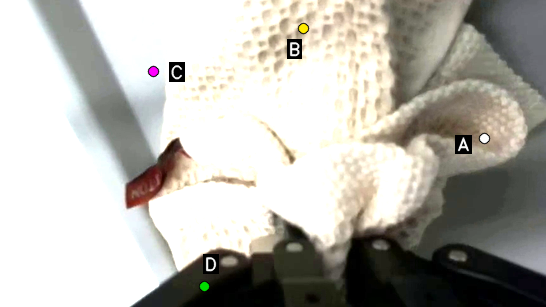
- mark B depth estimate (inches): 5.4
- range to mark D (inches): 4.1
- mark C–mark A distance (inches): 4.6
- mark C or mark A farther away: mark C
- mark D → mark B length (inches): 3.1
